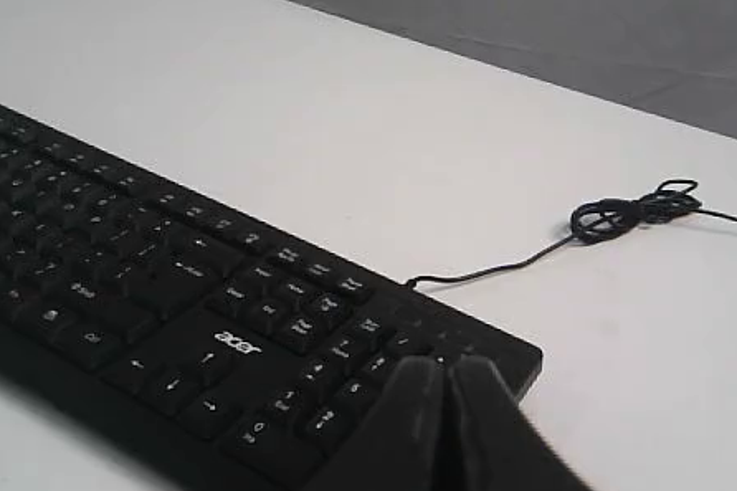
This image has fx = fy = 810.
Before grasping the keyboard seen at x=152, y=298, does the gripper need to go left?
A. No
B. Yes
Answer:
B. Yes
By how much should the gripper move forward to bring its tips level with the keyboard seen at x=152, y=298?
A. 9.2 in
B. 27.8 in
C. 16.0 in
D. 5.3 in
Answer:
A. 9.2 in
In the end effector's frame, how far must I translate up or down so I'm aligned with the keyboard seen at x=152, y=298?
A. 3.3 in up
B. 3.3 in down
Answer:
B. 3.3 in down
